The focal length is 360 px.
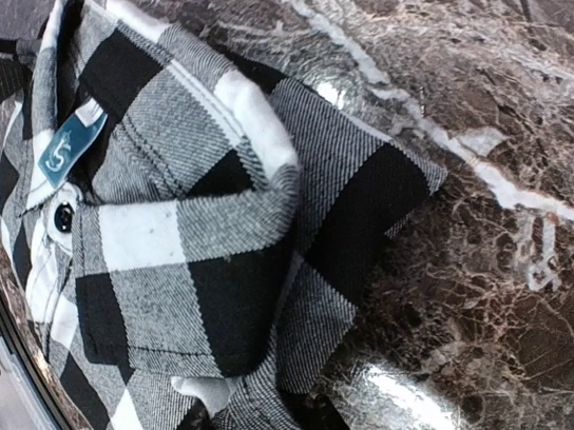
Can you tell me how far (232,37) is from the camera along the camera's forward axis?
13.7cm

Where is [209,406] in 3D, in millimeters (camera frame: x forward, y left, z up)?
(81, 19, -49)

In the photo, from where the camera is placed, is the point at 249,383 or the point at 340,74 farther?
the point at 340,74

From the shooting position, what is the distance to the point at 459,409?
98 millimetres

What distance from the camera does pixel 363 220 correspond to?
0.085 m

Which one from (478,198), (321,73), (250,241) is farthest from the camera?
(321,73)

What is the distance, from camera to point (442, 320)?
102mm

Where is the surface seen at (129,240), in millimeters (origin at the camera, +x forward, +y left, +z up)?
(94, 44, -7)

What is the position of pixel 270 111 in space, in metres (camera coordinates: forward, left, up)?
(0.086, 0.004, 0.025)

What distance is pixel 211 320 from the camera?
0.261 ft

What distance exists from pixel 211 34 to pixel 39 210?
0.109 m

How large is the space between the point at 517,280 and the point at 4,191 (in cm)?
25.1

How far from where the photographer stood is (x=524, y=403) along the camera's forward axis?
0.285 ft

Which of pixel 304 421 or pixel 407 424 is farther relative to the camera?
pixel 407 424

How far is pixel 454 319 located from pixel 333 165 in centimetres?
6.1

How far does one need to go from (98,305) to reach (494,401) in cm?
13.3

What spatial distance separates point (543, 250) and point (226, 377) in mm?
93

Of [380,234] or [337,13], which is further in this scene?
[337,13]

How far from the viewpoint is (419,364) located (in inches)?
4.15

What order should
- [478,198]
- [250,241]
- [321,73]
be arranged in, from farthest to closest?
1. [321,73]
2. [478,198]
3. [250,241]

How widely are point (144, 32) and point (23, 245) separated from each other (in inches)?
4.86

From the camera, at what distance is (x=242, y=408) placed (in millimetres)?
78

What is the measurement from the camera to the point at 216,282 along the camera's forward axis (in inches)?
3.08
